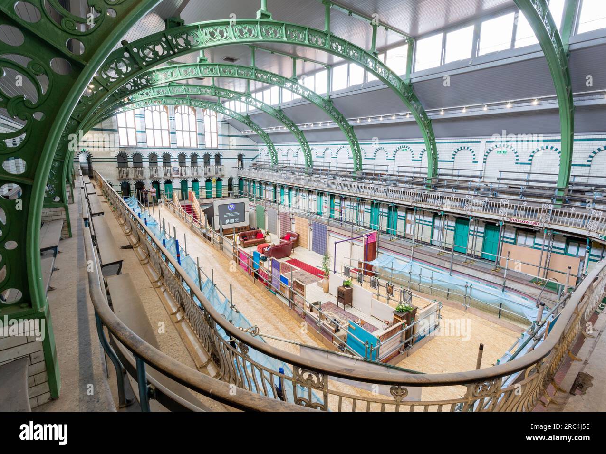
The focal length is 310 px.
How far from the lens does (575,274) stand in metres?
12.5

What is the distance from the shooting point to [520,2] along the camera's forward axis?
895cm

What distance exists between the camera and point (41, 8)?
182 cm

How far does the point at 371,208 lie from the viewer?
2119 cm

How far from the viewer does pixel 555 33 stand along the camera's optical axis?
10257 mm

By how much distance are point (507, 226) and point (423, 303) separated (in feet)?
22.9

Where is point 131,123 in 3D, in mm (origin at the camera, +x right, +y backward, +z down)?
(-17801, -31831, -10730)

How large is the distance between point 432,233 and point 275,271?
9.85 meters

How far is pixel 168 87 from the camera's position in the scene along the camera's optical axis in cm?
2066

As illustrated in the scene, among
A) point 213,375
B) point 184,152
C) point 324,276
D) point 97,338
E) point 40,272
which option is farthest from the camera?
point 184,152

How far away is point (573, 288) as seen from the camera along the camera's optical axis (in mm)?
8513

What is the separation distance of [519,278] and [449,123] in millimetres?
9204

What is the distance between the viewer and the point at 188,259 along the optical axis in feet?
34.0

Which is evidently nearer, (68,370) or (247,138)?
(68,370)

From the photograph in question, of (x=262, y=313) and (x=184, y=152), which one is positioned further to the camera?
(x=184, y=152)

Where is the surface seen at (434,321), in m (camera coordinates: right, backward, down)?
(4.37, -10.17, 3.14)

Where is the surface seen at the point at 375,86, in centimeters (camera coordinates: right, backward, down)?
(425, -1787, -825)

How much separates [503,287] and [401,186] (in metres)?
10.1

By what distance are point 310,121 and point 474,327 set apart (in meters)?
21.7

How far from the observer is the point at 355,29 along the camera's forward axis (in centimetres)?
1436

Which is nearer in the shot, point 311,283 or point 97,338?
point 97,338

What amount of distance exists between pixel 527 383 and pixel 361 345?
6.33 meters

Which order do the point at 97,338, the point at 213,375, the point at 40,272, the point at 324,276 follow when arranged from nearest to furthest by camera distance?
the point at 40,272 < the point at 97,338 < the point at 213,375 < the point at 324,276
